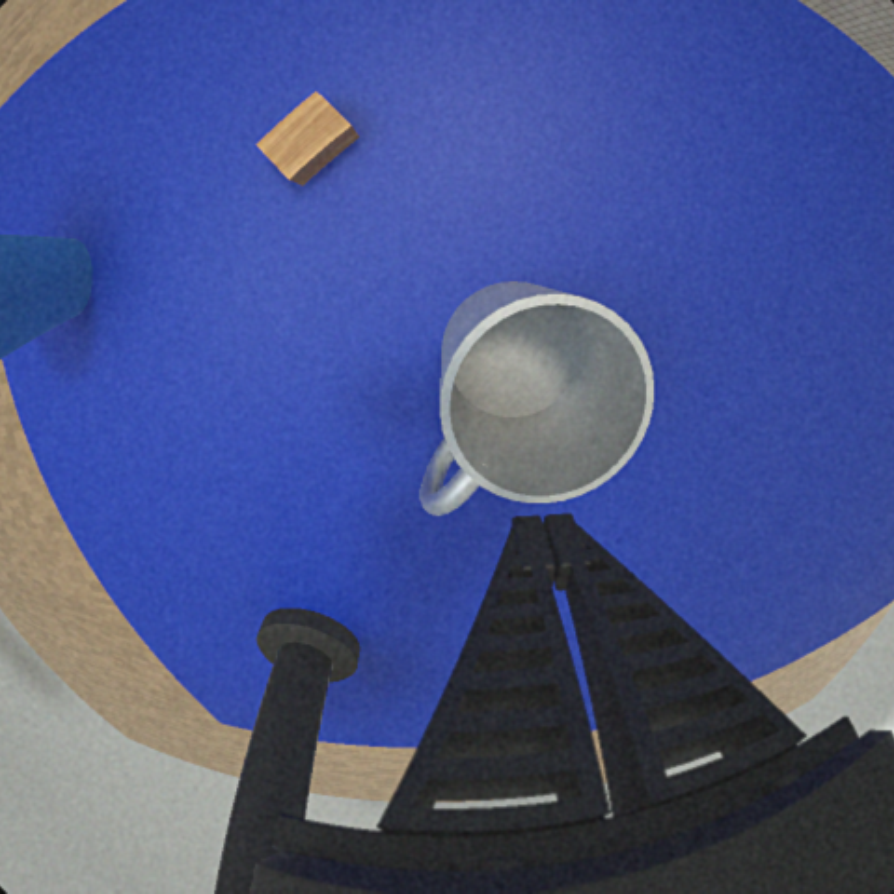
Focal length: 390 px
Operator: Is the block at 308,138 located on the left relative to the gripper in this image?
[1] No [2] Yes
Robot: 2
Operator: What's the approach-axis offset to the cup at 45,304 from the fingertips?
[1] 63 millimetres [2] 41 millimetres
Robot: 1
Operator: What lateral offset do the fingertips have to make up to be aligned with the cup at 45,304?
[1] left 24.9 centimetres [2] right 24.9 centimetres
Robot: 1
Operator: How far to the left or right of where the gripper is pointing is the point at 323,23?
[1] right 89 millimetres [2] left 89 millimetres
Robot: 2
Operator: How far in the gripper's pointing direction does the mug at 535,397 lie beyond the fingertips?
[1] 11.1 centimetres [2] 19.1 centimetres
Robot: 1
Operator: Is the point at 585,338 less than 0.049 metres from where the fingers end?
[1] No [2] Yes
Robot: 1
